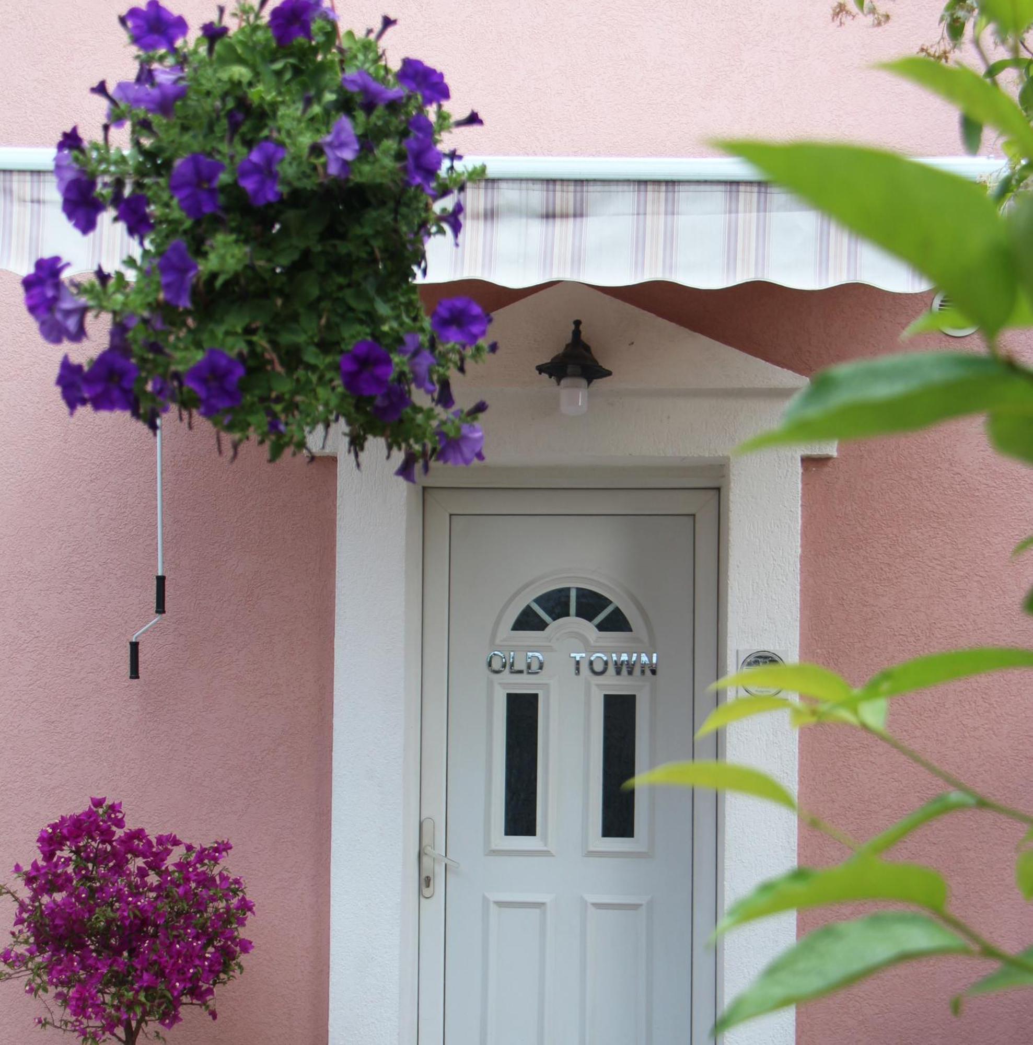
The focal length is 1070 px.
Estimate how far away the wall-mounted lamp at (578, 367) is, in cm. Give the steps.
Edges: (579, 319), (569, 415)
Actual size ≈ 28.5 cm
Size in the image = √((579 − 569)² + (415 − 319)²) = 97 px
Depth = focal length × actual size ÷ size in the image = 1070 × 28.5 ÷ 97 = 314.4 cm
